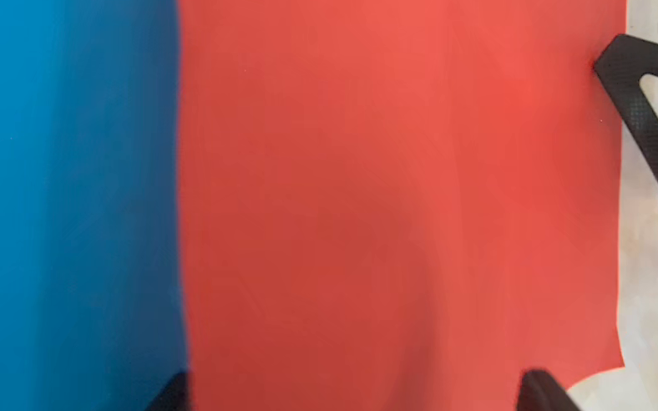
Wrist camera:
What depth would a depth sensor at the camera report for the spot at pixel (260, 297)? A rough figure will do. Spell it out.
One hundred twelve millimetres
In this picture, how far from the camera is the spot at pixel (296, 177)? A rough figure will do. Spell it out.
One hundred thirteen millimetres
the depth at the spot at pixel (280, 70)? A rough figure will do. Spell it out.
One hundred six millimetres
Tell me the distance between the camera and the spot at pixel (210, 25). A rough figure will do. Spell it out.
Ninety-six millimetres
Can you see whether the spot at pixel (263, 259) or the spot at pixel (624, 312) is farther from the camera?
The spot at pixel (624, 312)
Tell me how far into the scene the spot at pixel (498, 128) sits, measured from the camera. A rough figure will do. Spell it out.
One hundred fifty-two millimetres
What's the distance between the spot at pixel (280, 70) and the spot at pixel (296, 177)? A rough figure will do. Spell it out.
Twenty millimetres
